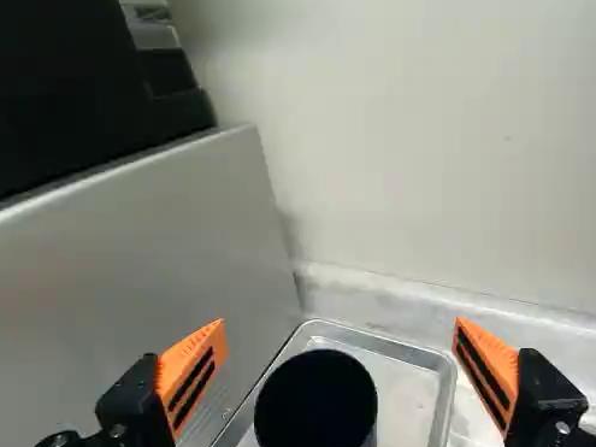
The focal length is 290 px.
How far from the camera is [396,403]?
32.4 centimetres

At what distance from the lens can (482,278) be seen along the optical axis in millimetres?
333

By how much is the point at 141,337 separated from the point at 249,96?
30.4cm

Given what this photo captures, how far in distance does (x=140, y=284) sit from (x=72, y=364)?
0.06 m

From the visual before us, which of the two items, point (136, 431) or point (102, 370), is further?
point (102, 370)

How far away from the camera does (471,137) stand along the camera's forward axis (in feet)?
0.92

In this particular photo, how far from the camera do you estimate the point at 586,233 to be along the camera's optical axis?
254 mm

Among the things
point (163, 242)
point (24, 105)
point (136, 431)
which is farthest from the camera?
point (163, 242)

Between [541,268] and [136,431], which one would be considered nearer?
[136,431]

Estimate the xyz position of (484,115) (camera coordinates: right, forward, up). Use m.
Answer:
(0.177, 0.267, 0.103)

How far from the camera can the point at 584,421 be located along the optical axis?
0.26 metres

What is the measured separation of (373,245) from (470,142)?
0.17 meters

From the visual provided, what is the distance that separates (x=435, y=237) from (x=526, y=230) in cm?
9.8

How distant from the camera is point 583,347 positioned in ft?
0.89

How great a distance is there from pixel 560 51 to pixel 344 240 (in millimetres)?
297

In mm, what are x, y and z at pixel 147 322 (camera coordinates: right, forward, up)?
(-119, 239, -80)

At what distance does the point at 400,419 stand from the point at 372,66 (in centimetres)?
39.4

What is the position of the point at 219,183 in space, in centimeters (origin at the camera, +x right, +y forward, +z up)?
(-7.2, 29.1, 3.5)

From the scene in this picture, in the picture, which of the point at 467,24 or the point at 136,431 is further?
the point at 467,24

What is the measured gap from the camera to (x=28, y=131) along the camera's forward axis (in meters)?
0.20

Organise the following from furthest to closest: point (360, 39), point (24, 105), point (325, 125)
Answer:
1. point (325, 125)
2. point (360, 39)
3. point (24, 105)

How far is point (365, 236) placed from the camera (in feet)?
1.31

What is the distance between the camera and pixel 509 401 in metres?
0.10
